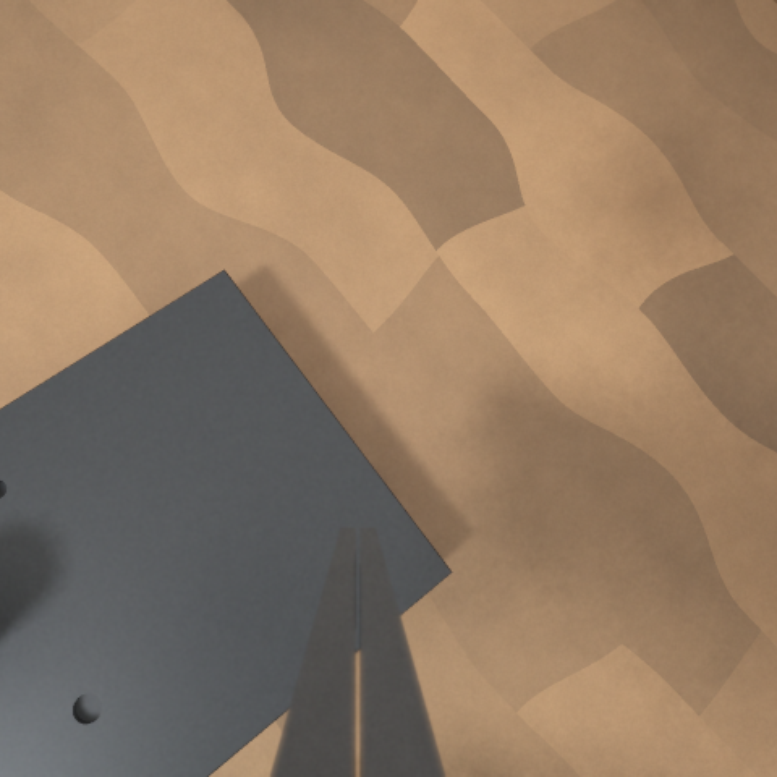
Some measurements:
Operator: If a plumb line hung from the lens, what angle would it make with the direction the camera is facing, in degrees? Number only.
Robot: 17
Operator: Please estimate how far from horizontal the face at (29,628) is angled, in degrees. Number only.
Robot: 0
